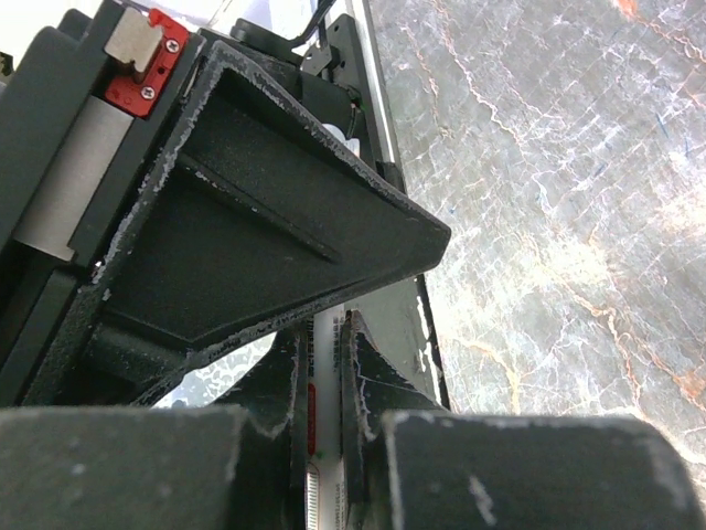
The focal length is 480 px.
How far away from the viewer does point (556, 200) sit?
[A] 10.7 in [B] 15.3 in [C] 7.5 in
A
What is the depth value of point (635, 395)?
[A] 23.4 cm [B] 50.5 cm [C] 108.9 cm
A
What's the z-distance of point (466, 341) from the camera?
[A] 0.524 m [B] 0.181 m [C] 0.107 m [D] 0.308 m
D
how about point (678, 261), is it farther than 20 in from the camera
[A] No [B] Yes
A
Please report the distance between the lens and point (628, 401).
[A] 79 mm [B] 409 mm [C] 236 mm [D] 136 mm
C
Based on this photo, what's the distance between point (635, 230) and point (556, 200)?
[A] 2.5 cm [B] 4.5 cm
B
